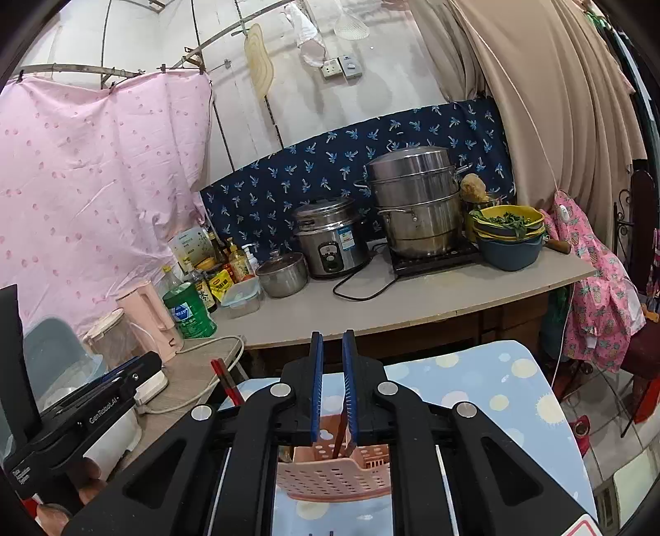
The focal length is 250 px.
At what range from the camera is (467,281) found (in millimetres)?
641

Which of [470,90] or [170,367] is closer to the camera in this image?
[170,367]

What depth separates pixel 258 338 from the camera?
2.261 ft

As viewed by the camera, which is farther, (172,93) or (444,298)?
(172,93)

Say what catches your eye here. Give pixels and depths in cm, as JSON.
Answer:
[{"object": "desk", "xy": [495, 383], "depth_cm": 35.6}]

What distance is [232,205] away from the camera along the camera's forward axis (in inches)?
44.99

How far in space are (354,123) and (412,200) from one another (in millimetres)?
492

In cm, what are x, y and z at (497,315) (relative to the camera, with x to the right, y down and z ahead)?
(51.6, 12.0, 67.0)

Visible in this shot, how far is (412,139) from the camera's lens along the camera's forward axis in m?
0.901

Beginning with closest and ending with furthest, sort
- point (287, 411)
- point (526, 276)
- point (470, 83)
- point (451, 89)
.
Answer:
point (287, 411), point (526, 276), point (470, 83), point (451, 89)

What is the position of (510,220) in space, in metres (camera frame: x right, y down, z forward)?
(0.470, -0.148, 0.543)

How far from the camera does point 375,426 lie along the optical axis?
6.4cm

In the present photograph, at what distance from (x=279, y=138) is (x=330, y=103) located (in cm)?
29.2

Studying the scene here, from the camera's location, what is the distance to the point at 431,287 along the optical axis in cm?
67.6

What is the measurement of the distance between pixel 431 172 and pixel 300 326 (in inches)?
22.05

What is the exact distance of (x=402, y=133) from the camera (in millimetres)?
897

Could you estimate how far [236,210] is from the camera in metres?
1.153

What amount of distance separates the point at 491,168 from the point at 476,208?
0.241 m
